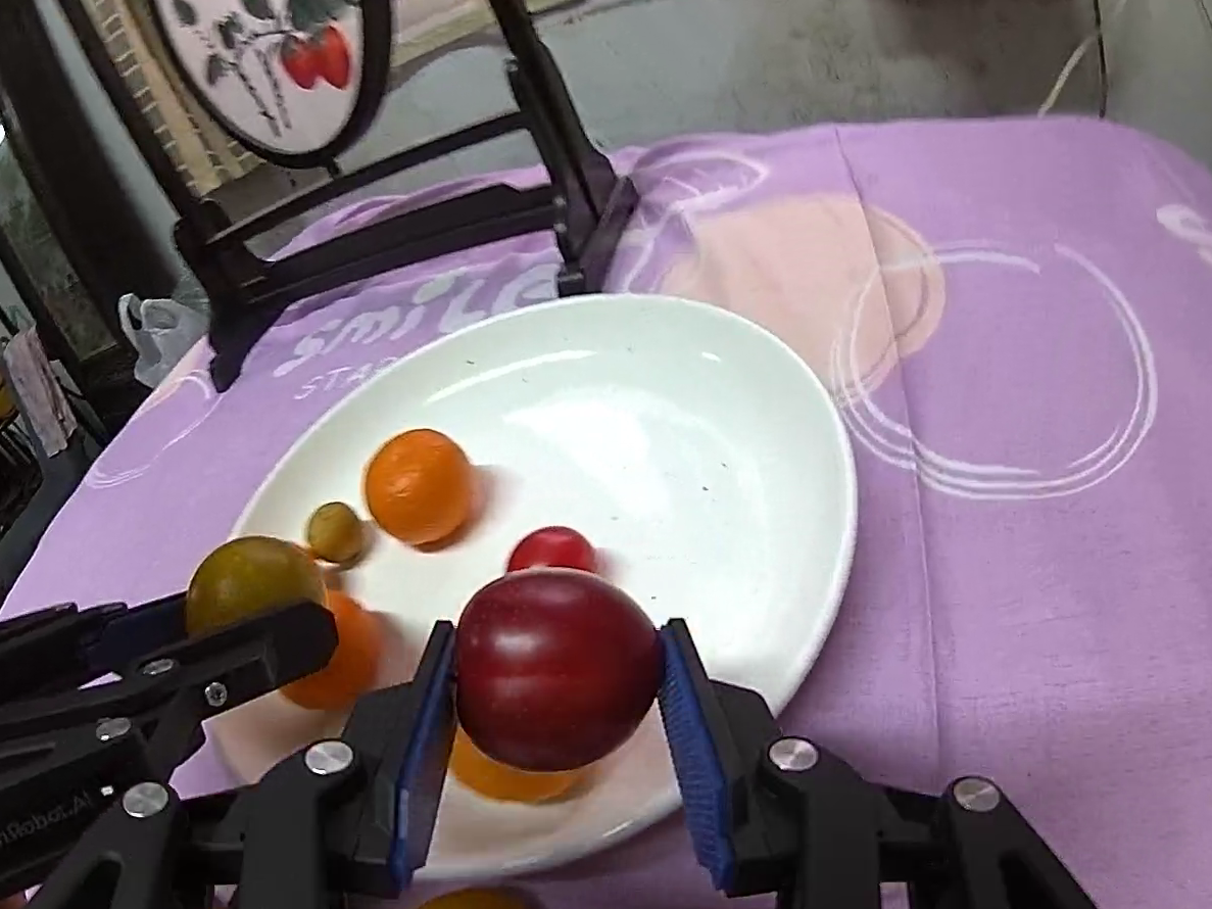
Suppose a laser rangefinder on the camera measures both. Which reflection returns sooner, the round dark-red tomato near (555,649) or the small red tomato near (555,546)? the round dark-red tomato
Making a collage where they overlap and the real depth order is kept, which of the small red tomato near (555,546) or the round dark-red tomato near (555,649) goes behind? the small red tomato
